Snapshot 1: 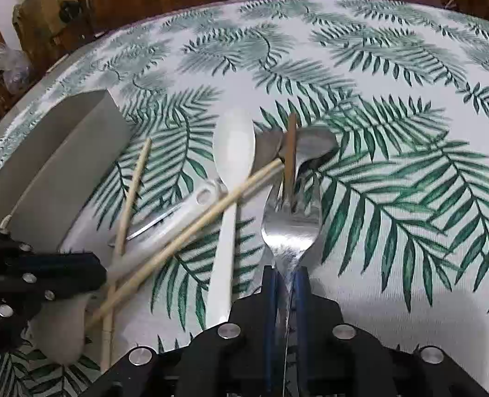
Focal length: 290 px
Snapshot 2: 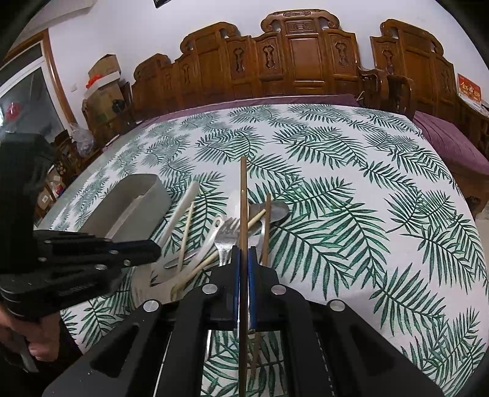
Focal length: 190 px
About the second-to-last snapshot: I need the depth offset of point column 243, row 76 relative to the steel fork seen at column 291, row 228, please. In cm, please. 14.7
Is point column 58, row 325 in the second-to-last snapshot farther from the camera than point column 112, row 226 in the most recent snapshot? no
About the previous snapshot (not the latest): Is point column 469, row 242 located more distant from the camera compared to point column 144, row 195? no
